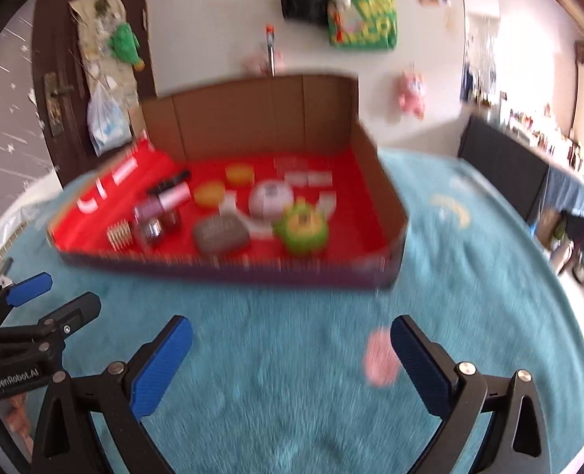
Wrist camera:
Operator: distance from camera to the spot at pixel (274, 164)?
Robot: about 349 millimeters
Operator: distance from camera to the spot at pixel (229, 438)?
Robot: about 97 millimeters
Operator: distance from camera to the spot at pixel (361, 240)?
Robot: about 207 millimeters
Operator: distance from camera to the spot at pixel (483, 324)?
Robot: about 138 millimeters
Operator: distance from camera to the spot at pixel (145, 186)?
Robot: about 311 millimeters
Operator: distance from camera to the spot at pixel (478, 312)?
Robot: about 147 millimeters
